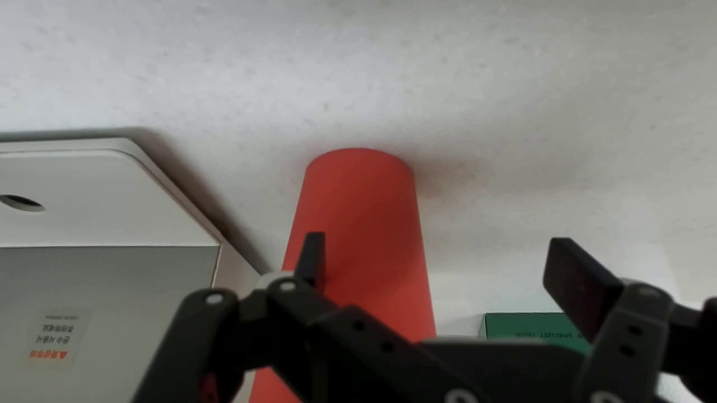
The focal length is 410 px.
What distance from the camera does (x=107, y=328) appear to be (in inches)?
9.43

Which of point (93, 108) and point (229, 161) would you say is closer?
point (93, 108)

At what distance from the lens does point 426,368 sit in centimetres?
7.6

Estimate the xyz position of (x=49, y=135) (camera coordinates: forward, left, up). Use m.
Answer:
(0.200, 0.151, 0.033)

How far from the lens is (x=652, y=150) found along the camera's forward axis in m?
0.191

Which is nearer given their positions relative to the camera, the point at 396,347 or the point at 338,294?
the point at 396,347

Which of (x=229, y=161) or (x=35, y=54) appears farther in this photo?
(x=229, y=161)

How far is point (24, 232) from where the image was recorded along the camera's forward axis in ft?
0.827

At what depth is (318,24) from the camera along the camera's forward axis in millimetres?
140

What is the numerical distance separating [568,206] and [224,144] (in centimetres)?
19.5

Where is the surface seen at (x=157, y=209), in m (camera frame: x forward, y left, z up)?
(0.218, 0.108, -0.003)

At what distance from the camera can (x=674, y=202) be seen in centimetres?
23.2

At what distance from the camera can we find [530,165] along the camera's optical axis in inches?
8.12

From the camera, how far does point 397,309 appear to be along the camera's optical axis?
0.501 ft

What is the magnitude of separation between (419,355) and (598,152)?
162 mm

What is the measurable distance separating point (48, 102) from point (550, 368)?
0.704 feet

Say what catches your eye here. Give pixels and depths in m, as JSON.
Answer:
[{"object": "cup", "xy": [364, 218], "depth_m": 0.172}, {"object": "coffeemaker", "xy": [107, 291], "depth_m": 0.251}]

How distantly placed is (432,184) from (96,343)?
0.212 metres
